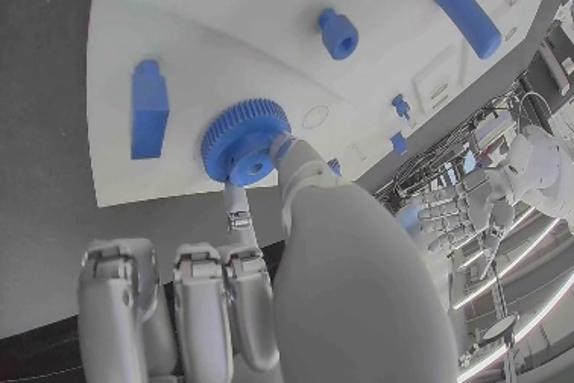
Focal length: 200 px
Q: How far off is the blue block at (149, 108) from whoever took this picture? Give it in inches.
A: 2 in.
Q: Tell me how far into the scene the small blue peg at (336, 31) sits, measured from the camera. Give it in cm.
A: 6 cm.
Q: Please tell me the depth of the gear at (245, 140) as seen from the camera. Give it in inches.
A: 4 in.
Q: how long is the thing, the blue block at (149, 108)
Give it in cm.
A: 3 cm.
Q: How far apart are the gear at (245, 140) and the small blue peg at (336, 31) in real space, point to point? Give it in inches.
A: 3 in.
